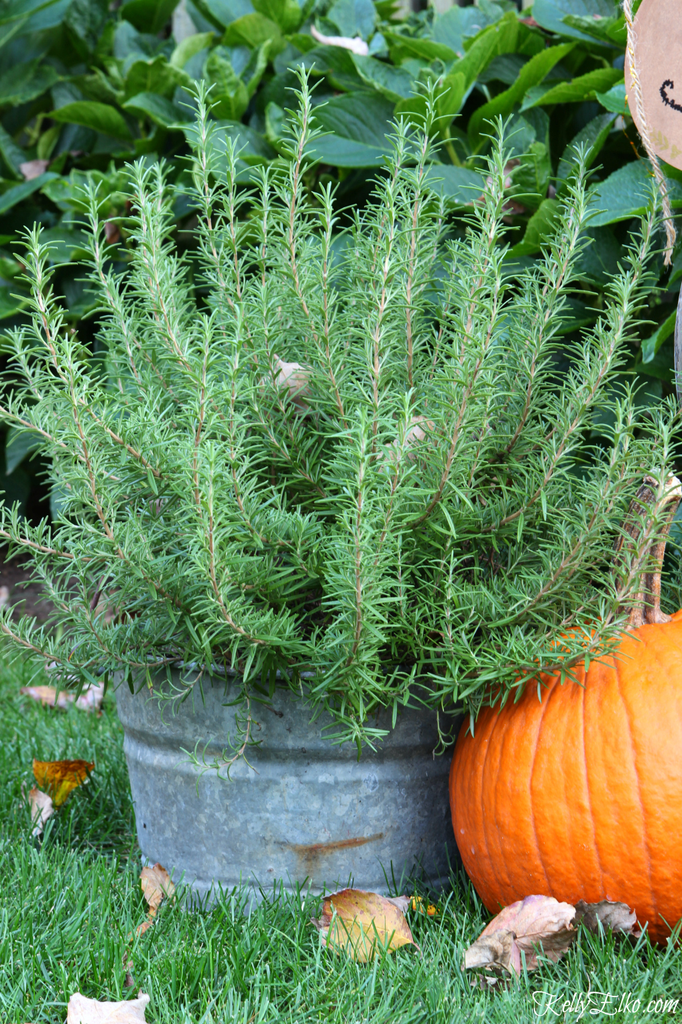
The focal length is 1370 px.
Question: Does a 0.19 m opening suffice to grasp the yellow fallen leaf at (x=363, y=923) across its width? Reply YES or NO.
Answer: YES

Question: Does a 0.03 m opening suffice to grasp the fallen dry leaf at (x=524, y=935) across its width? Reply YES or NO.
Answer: NO

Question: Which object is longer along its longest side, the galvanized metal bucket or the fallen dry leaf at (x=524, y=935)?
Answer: The galvanized metal bucket.

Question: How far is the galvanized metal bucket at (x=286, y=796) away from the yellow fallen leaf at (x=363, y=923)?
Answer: They're about 0.17 m apart.

